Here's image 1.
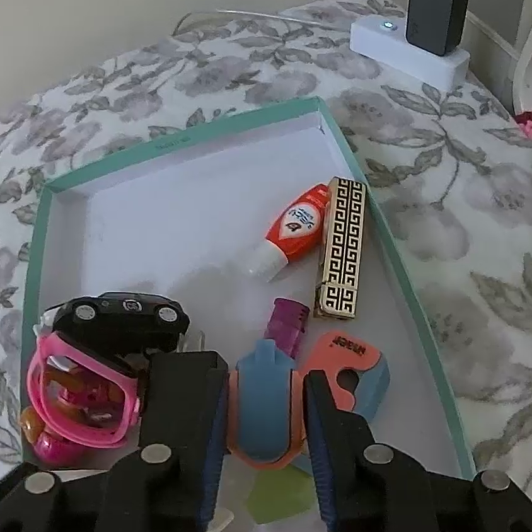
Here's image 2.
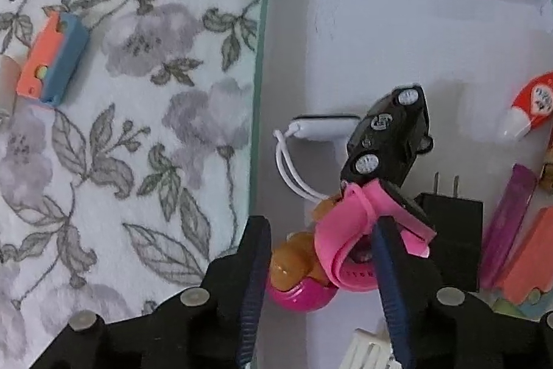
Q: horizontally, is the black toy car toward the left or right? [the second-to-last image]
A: Left.
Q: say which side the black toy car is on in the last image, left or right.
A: Right.
